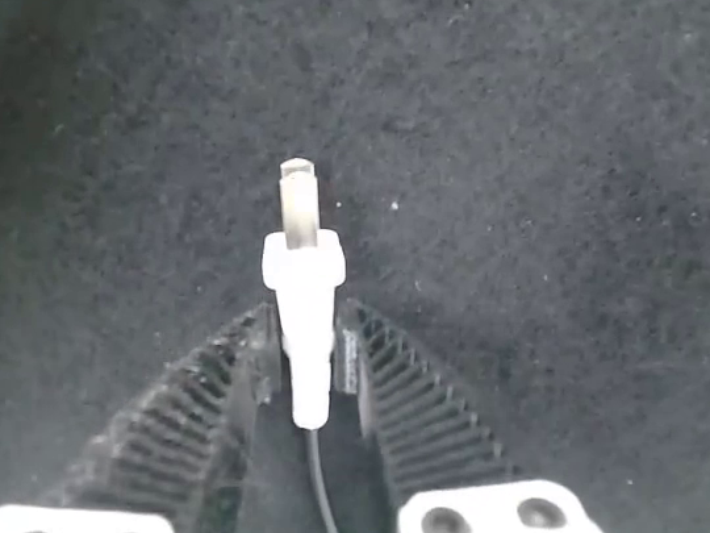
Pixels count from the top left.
Which has the larger distance to the camera, the surface at <473, 265> or the white two-prong plug @ <300, 267>?
The surface at <473, 265>
Is the surface at <26, 475> less than 10 inches away from where the picture was taken?
Yes
How far off is the surface at <473, 265> from the white two-prong plug @ <300, 267>?
~1.6 inches
what is distance of the surface at <660, 275> to the camera
~5.4 inches
The surface at <471, 87> is how far from the camera?
~4.8 inches
